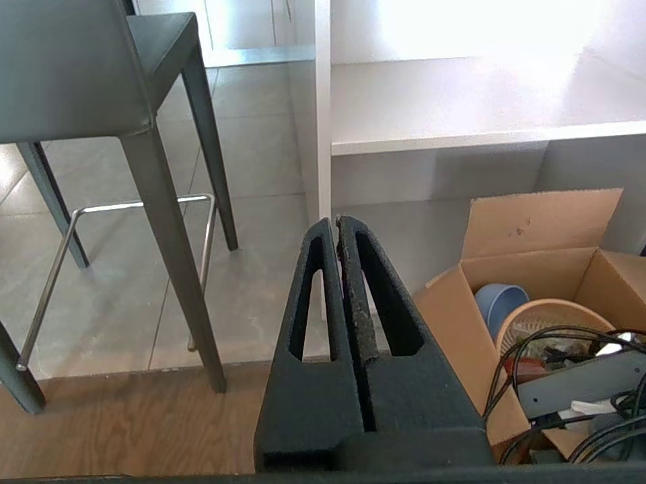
Question: Checking: how far is pixel (33, 290) from the grey stool at (7, 68)?
Answer: 0.784 meters

Question: Does pixel (628, 127) appear deeper in the image than the grey stool at (7, 68)?
Answer: yes

Question: Where along the depth axis is pixel (140, 381), counting from the camera?
Answer: 0.840 meters

Question: Please compare pixel (483, 303) and pixel (33, 290) and say which is nearer to the camera.
Answer: pixel (483, 303)

Question: Depth reading at pixel (348, 33)?
Answer: 0.828 meters

Question: camera to pixel (89, 226) distance pls
Answer: 1.229 meters

Question: Judge whether pixel (86, 425) lies more than 0.99 meters away from the camera.
Answer: no

